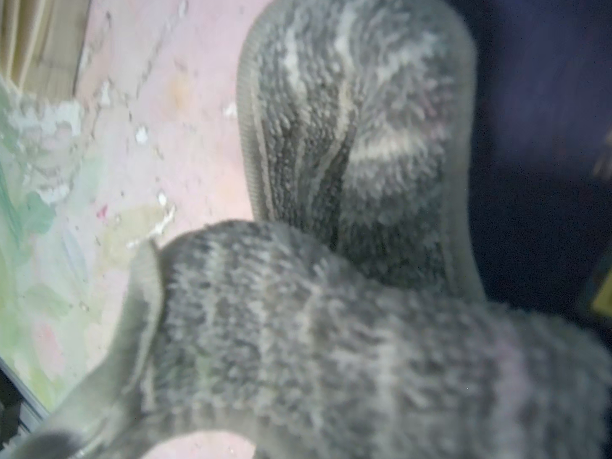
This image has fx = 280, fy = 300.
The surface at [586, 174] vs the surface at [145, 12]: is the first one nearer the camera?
Yes.
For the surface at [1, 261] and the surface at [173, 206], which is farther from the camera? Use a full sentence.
From the camera's viewpoint, the farther of the surface at [1, 261] and the surface at [173, 206] is the surface at [1, 261].
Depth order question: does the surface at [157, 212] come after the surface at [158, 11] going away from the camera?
Yes.
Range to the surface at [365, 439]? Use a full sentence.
The range from the camera to the surface at [365, 439] is 53 millimeters.
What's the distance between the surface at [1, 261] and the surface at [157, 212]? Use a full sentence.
The estimated distance from the surface at [157, 212] to the surface at [1, 261] is 152 millimeters.
